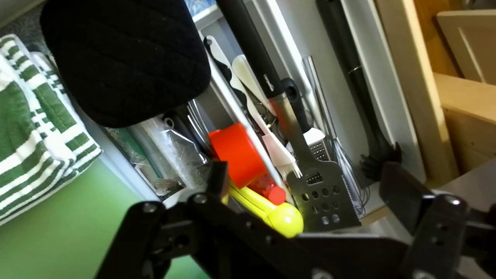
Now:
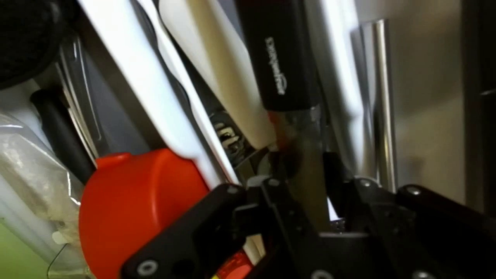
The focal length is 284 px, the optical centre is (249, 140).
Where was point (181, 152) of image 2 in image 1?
[244, 123]
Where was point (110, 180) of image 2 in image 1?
[222, 137]
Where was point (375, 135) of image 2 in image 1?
[319, 100]
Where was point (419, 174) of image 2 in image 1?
[340, 115]
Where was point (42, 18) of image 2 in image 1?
[209, 72]
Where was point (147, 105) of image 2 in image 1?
[230, 103]
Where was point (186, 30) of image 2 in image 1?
[243, 71]
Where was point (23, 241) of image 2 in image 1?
hidden
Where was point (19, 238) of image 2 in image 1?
hidden
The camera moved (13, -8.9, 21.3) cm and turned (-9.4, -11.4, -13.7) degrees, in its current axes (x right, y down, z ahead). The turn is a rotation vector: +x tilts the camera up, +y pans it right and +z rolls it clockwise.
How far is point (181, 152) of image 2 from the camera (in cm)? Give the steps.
Match in image 1: (244, 123)
Lens distortion: small
Corrected for the turn = (244, 123) rotated by (9.4, 11.4, 13.7) degrees = (311, 81)
Shift in x = 311 − 181 = 130 px
Pixels from centre = 311 − 249 = 62 px
Depth = (focal length × move right − pixels from centre × move ahead) ÷ shift = (284 × 13 − 62 × 21.3) ÷ 130 = (3692 − 1320.6) ÷ 130 = 2371.4 ÷ 130 = 18.2 cm
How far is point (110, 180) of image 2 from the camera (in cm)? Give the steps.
Match in image 1: (222, 137)
Lens distortion: small
Corrected for the turn = (222, 137) rotated by (9.4, 11.4, 13.7) degrees = (285, 91)
Shift in x = 285 − 110 = 175 px
Pixels from centre = 285 − 249 = 36 px
Depth = (focal length × move right − pixels from centre × move ahead) ÷ shift = (284 × 13 − 36 × 21.3) ÷ 175 = (3692 − 766.8) ÷ 175 = 2925.2 ÷ 175 = 16.7 cm
